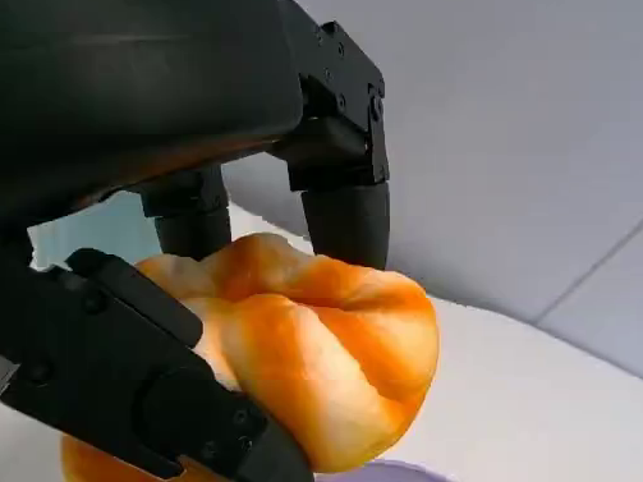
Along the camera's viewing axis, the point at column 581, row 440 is 39.0 cm out.
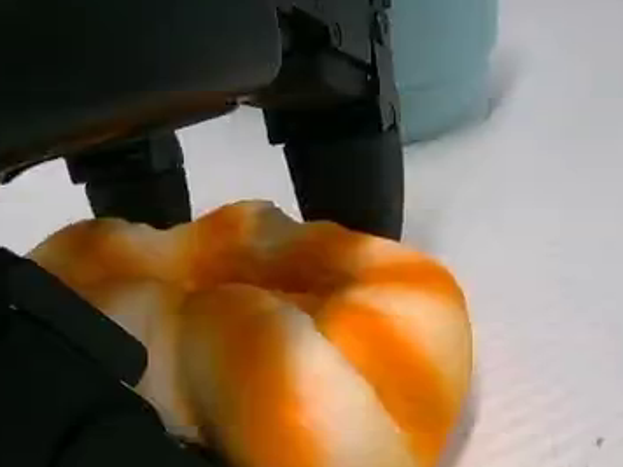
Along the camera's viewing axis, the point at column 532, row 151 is 21.8 cm out.
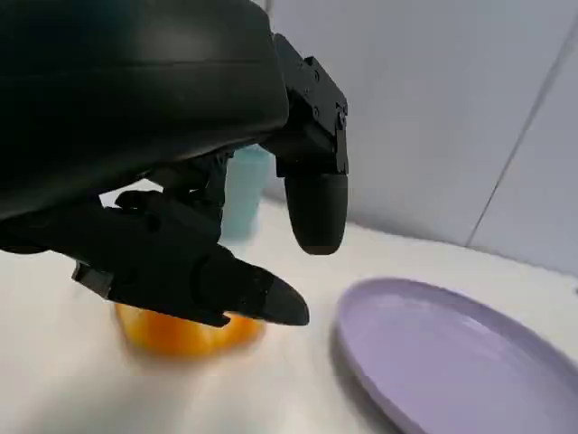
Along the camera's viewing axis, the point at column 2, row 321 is 19.0 cm out.
